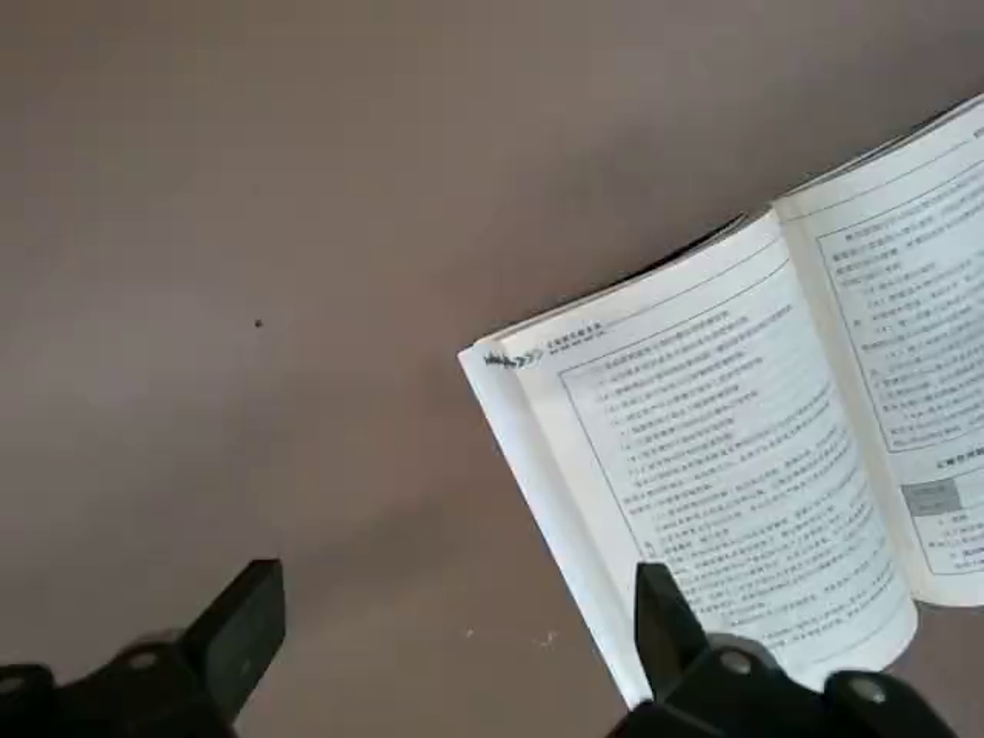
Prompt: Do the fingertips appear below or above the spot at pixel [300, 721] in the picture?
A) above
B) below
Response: A

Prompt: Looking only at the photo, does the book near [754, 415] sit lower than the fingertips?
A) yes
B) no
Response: B

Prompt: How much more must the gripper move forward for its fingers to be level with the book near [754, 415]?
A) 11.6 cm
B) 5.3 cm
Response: A

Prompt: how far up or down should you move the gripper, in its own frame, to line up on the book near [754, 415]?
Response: up by 1.9 cm

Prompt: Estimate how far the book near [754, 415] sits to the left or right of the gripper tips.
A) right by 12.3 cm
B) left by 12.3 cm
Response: A

